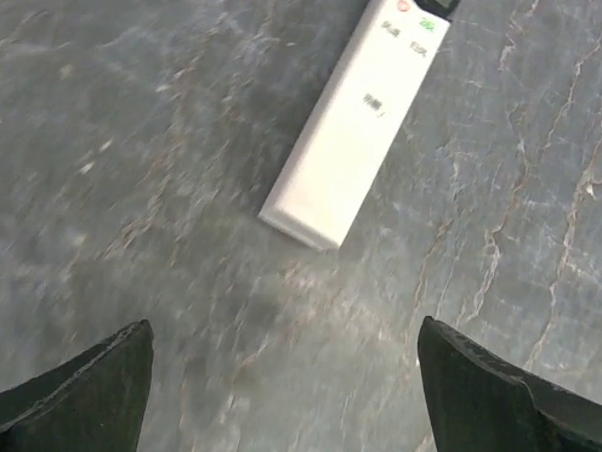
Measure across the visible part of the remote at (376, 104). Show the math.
True size ≈ 3.2 cm
Edges: (328, 80), (404, 119)
Size in pixels = √((404 − 328)² + (119 − 80)²) = 85 px
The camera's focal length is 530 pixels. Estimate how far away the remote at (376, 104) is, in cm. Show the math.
Depth = focal length × true size / size in pixels = 530 × 3.2 / 85 = 20.0 cm
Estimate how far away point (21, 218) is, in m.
0.181
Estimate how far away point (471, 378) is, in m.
0.108
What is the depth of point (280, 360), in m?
0.209
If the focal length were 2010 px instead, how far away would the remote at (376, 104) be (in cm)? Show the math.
Depth = focal length × true size / size in pixels = 2010 × 3.2 / 85 = 75.7 cm
